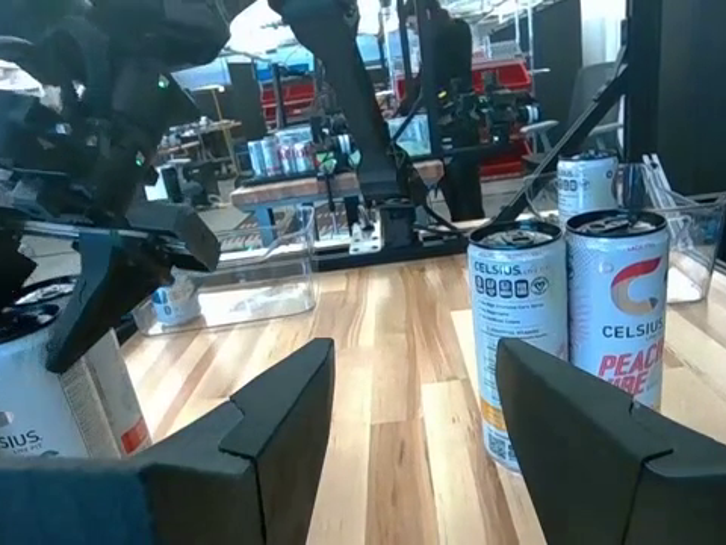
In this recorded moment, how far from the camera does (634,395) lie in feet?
0.922

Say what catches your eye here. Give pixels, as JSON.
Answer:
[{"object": "yellow band", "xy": [493, 414]}]

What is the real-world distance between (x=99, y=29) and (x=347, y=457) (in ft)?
1.062

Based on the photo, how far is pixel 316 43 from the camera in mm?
569

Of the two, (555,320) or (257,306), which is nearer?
(555,320)

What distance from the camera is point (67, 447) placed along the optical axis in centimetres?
28.2

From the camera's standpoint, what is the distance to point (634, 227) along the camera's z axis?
26.4cm

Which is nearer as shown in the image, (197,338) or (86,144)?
(86,144)

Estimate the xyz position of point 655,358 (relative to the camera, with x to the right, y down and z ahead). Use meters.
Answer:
(0.171, 0.050, 0.278)

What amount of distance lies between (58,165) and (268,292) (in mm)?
459

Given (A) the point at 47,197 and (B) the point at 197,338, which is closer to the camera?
(A) the point at 47,197

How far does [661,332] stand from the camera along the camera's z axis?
27.7 centimetres

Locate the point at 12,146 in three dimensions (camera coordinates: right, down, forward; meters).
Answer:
(-0.168, -0.061, 0.239)

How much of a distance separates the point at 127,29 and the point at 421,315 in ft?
1.304

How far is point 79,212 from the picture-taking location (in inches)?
11.09

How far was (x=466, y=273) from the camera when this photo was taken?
2.243ft

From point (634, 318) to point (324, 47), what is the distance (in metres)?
0.462

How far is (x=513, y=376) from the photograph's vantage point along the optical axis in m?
0.095
